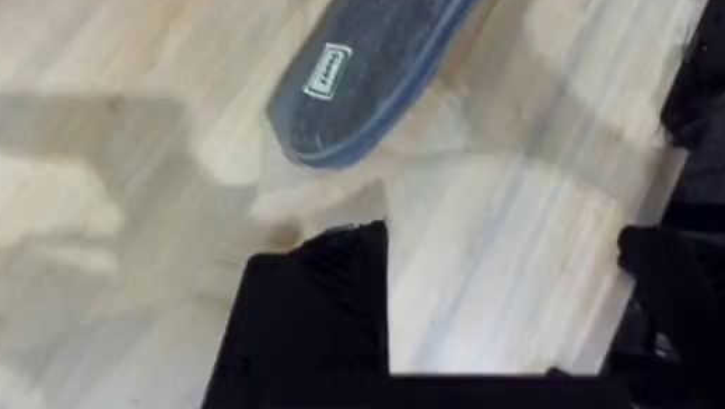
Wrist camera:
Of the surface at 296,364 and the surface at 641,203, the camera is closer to the surface at 296,364.
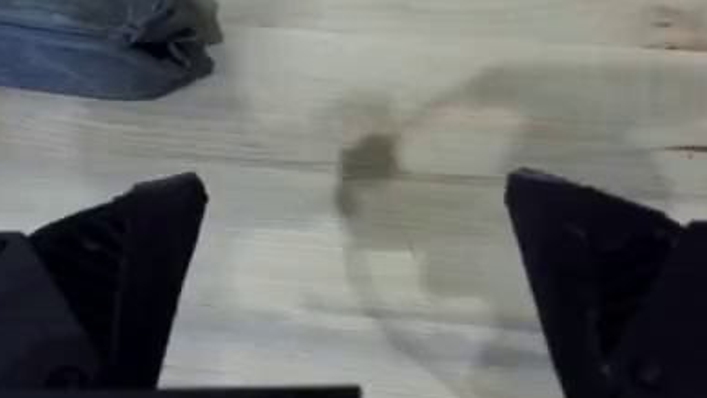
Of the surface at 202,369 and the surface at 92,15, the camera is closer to the surface at 92,15.
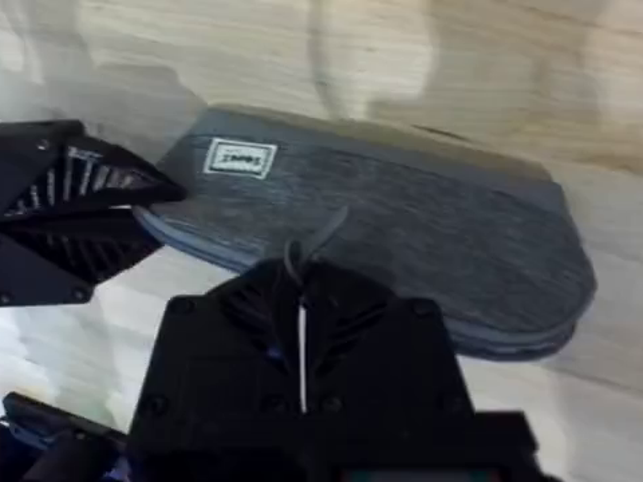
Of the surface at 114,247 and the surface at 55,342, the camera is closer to the surface at 114,247.
